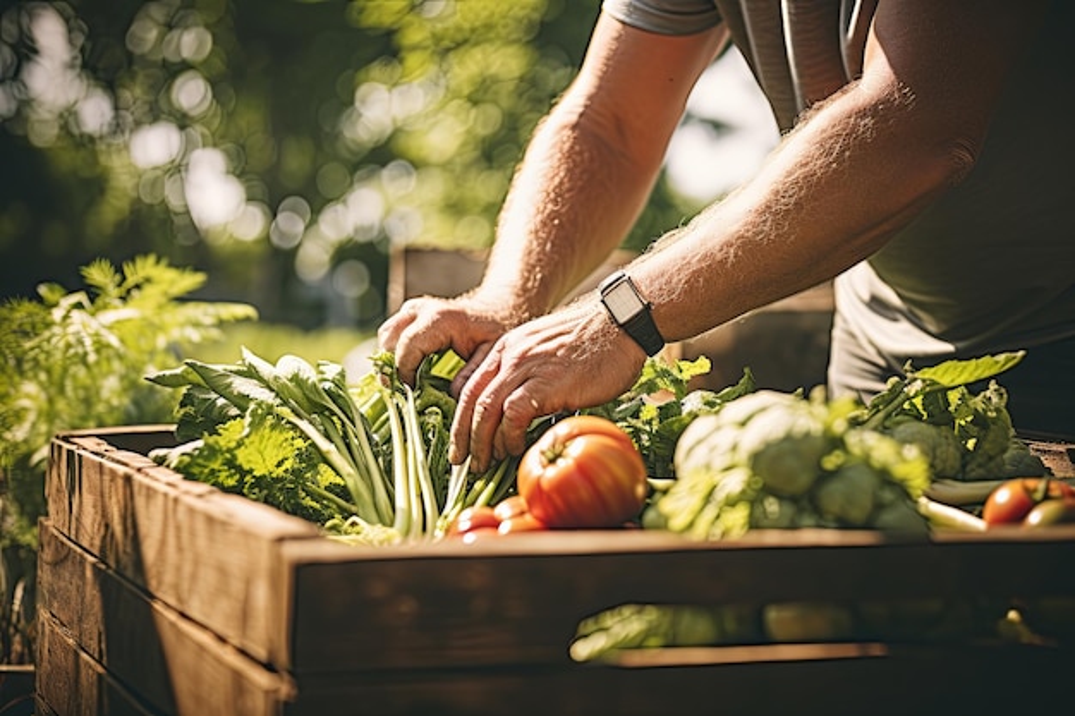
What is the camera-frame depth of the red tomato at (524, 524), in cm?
211.5
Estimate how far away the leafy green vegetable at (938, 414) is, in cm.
242.8
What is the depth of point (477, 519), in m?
2.19
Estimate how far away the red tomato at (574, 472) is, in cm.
209.0
